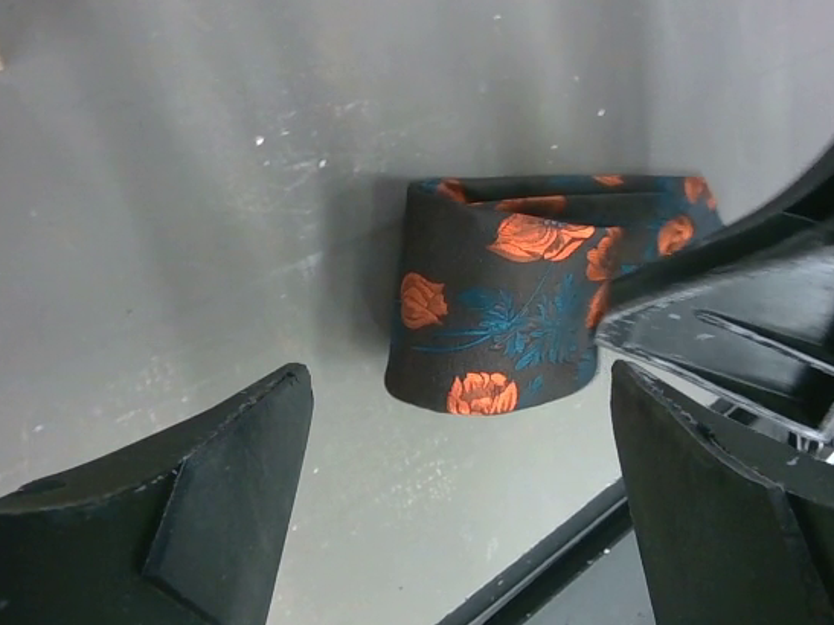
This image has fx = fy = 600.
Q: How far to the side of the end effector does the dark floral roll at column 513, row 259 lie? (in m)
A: Right: 0.017 metres
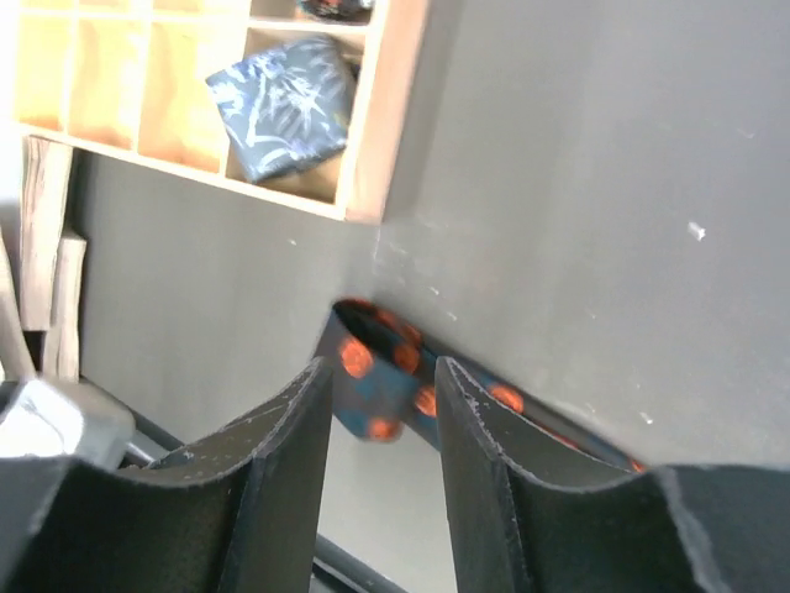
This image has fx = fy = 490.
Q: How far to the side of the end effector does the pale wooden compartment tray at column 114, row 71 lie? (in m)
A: Left: 0.246 metres
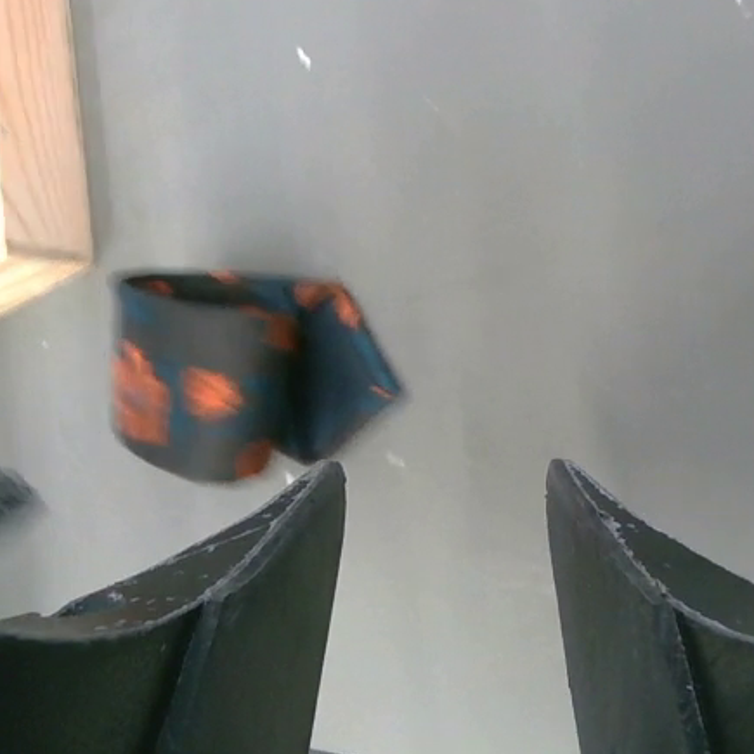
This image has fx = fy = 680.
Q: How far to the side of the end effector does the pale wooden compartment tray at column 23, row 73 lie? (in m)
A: Left: 0.243 metres
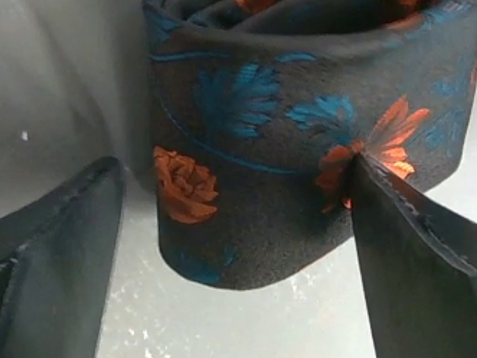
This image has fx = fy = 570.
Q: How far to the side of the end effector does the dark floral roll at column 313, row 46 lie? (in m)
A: Right: 0.016 metres
